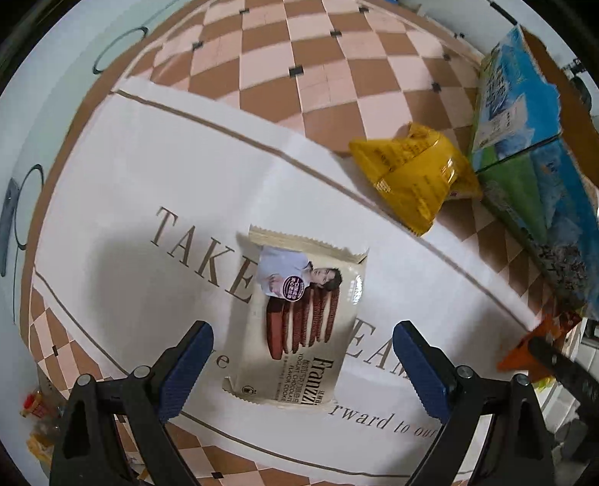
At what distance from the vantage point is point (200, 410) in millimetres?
136

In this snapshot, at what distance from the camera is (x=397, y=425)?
140 mm

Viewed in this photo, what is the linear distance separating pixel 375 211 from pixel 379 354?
0.10 metres

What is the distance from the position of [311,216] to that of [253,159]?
5.2 cm

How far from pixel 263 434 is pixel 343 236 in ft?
0.53

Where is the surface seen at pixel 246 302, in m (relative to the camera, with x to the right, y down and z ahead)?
(-0.033, 0.037, 0.142)

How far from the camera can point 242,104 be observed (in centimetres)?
14.4

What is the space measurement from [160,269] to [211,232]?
0.147 ft

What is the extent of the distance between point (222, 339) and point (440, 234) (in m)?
0.17

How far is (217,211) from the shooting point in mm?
140

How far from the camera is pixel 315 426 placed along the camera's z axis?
13.7 centimetres

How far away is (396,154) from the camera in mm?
135

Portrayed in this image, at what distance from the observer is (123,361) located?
13.1cm

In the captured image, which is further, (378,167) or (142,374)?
(378,167)

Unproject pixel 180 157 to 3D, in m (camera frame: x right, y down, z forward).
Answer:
(-0.081, -0.059, 0.139)

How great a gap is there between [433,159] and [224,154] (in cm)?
13.8

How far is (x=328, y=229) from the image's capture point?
0.14 meters

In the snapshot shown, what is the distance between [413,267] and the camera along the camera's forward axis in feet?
0.48

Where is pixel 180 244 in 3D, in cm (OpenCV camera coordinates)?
(-7.6, 0.0, 13.8)

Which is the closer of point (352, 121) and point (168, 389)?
point (168, 389)
